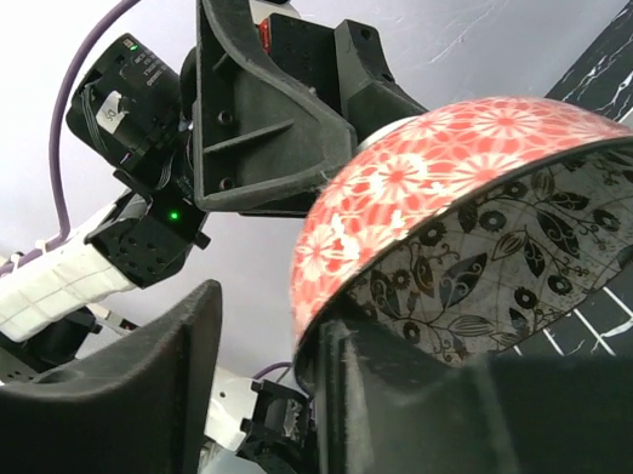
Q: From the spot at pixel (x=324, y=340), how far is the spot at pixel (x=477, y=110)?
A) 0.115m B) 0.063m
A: B
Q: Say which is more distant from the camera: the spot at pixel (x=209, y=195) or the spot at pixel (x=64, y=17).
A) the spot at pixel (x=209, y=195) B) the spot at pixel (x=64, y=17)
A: B
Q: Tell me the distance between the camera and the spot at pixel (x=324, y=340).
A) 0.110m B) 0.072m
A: A
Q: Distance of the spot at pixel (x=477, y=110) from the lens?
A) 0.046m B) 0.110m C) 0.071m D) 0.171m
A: B
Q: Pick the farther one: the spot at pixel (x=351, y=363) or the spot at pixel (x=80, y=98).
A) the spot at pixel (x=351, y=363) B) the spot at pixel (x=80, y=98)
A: B
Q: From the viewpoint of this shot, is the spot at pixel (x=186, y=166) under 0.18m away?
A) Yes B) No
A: B
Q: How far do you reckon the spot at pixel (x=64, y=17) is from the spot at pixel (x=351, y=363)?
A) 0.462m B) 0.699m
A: B
